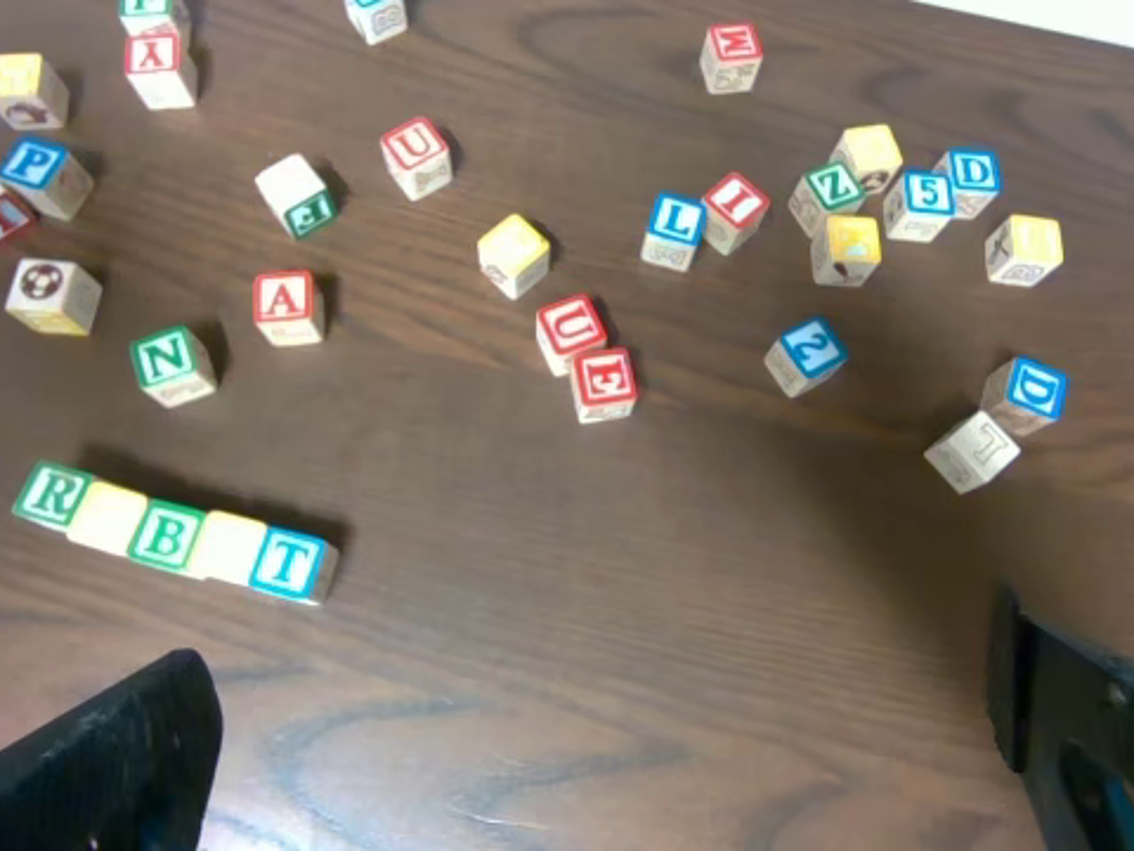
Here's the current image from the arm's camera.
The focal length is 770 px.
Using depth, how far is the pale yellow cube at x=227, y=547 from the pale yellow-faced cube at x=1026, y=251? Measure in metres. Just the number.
0.475
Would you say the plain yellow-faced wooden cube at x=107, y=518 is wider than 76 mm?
No.
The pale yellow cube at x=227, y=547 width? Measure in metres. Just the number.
0.030
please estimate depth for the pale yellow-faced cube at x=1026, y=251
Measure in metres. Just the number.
0.457
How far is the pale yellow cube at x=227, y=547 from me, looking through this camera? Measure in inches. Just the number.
14.5
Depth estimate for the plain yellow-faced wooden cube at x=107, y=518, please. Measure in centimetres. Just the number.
37.0
